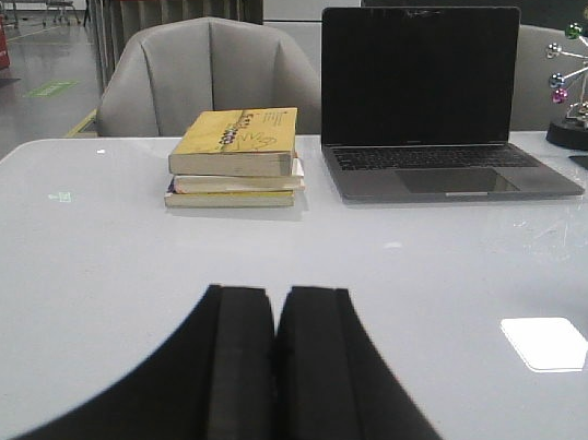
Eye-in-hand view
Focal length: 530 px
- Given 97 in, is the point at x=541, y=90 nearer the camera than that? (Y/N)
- Y
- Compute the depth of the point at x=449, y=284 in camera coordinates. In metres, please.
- roughly 0.489 m
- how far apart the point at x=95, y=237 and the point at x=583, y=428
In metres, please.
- roughly 0.456 m
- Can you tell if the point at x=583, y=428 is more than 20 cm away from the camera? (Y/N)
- Y
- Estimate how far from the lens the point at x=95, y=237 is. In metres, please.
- roughly 0.558 m
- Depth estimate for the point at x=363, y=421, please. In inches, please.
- roughly 3.0 in
